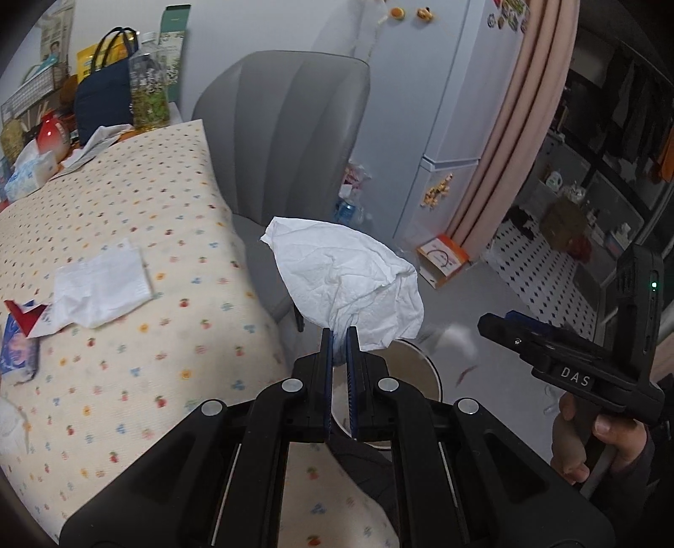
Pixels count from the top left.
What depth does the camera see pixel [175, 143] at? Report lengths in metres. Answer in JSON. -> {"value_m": 0.337}
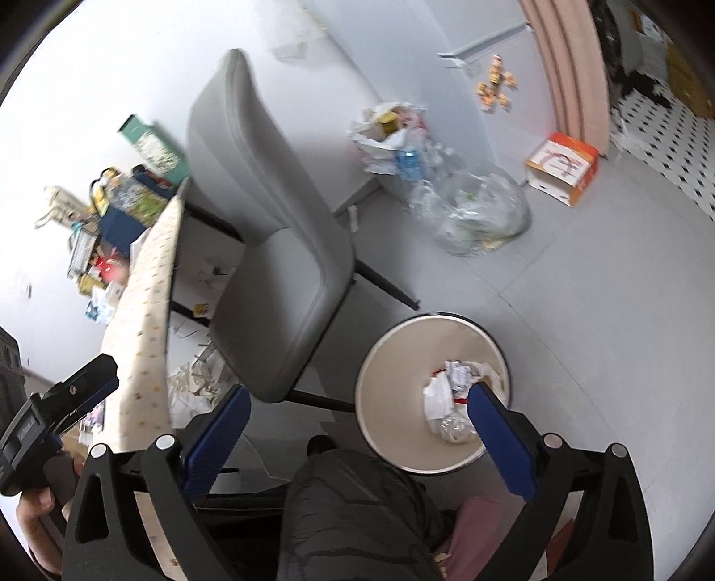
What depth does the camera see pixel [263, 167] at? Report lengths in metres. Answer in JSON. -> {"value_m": 0.355}
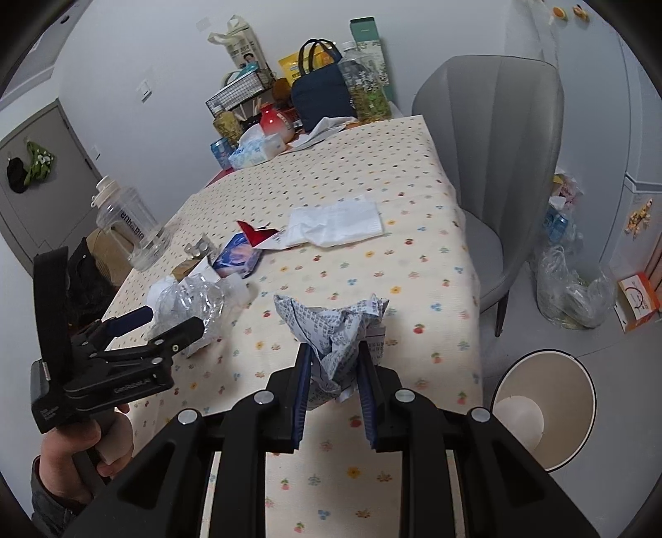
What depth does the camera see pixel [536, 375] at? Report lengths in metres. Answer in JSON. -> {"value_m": 0.401}
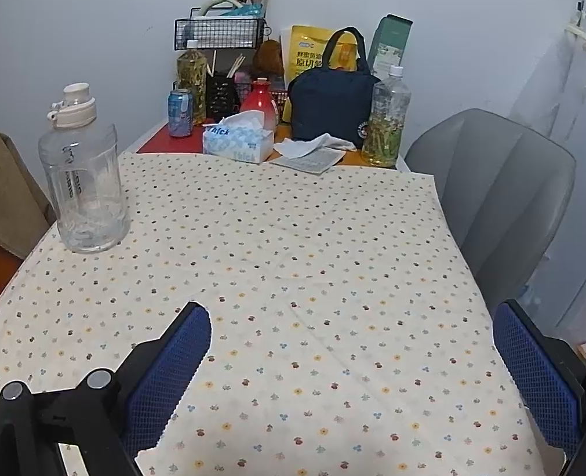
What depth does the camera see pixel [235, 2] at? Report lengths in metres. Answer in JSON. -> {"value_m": 0.874}
